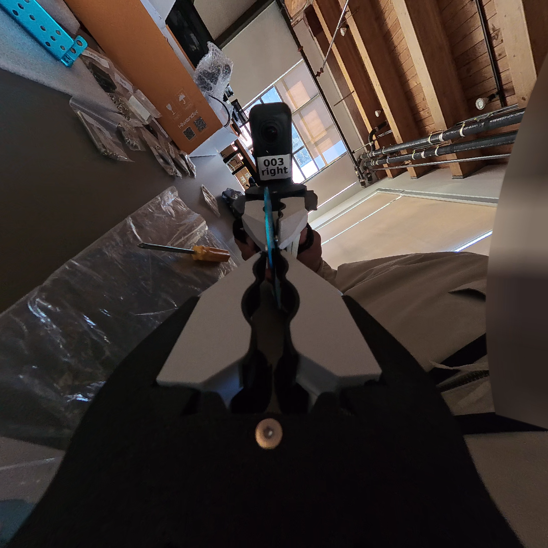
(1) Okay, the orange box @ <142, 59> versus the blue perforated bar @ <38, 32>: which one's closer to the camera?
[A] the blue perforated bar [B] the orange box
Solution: A
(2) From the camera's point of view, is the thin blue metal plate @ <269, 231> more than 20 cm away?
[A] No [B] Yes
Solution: A
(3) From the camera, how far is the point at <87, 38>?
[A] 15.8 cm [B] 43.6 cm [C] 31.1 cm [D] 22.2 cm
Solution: C
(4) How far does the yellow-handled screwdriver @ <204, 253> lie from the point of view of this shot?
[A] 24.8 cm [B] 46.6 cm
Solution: A
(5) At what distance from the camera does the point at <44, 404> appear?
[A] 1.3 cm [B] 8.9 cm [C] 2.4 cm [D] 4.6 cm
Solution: B
